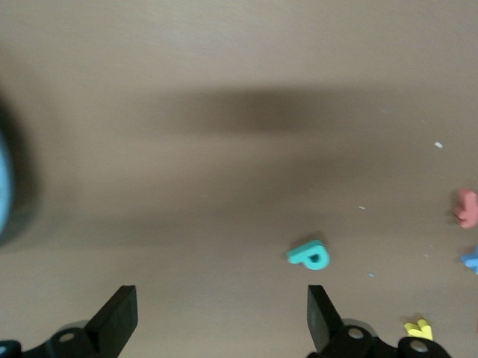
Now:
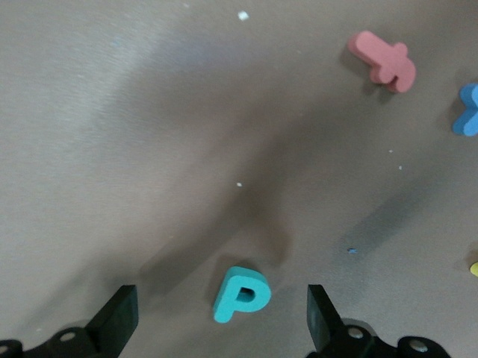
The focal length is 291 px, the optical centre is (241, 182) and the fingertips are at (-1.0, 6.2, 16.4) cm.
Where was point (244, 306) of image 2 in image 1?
[308, 263]
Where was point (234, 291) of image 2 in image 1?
[312, 252]
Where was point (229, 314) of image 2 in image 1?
[297, 261]
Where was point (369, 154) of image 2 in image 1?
[421, 239]
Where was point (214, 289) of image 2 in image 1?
[298, 243]
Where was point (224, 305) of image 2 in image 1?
[301, 255]
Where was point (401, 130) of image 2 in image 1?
[443, 240]
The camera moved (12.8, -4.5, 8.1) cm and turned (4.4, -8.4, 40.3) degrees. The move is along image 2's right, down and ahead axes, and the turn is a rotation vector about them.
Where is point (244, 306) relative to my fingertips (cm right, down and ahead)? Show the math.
In image 1: (308, 263)
Lens distortion: small
With the camera's turn undone = (308, 263) rotated by (-4.4, 8.4, -40.3) degrees = (401, 208)
Disparity in x = 401 - 244 = 157 px
Pixels from centre = 401 - 241 = 160 px
Depth = (focal length * move right - pixels from centre * move ahead) / disparity = (291 * 12.8 - 160 * 8.1) / 157 = (3724.8 - 1296) / 157 = 2428.8 / 157 = 15.5 cm
Right of the camera = (x - centre x) * depth / focal length = (244 - 241) * 15.5 / 291 = 0.2 cm
Down from the camera = (y - centre y) * depth / focal length = (306 - 182) * 15.5 / 291 = 6.6 cm
From the fingertips = (right, down, depth) - fingertips = (0.2, 6.6, 15.5) - (-1.0, 6.2, 16.4) = (1.2, 0.4, -0.9) cm
Would closing now pinch that exact spot? yes
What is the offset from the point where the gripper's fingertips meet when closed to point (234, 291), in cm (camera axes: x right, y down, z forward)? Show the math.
In image 1: (312, 252)
Lens distortion: small
With the camera's turn undone = (312, 252) rotated by (-4.4, 8.4, -40.3) degrees = (396, 196)
Disparity in x = 396 - 234 = 162 px
Pixels from centre = 396 - 241 = 155 px
Depth = (focal length * move right - pixels from centre * move ahead) / disparity = (291 * 12.8 - 155 * 8.1) / 162 = (3724.8 - 1255.5) / 162 = 2469.3 / 162 = 15.2 cm
Right of the camera = (x - centre x) * depth / focal length = (234 - 241) * 15.2 / 291 = -0.4 cm
Down from the camera = (y - centre y) * depth / focal length = (291 - 182) * 15.2 / 291 = 5.7 cm
From the fingertips = (right, down, depth) - fingertips = (-0.4, 5.7, 15.2) - (-1.0, 6.2, 16.4) = (0.6, -0.5, -1.2) cm
Would closing now pinch that exact spot? yes
